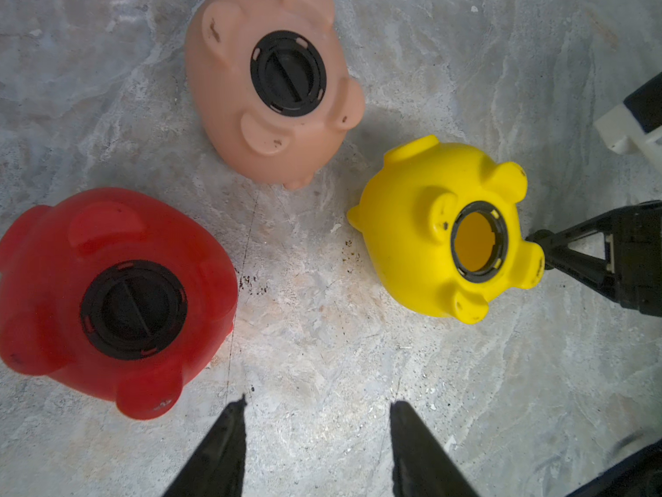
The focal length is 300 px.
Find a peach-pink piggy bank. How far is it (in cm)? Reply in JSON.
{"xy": [274, 89], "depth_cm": 16.8}
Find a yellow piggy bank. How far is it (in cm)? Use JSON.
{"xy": [435, 215], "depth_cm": 16.4}
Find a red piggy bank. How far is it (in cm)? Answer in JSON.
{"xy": [115, 301], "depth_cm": 14.0}
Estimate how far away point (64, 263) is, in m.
0.13
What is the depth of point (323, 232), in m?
0.26
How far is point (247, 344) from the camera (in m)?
0.24
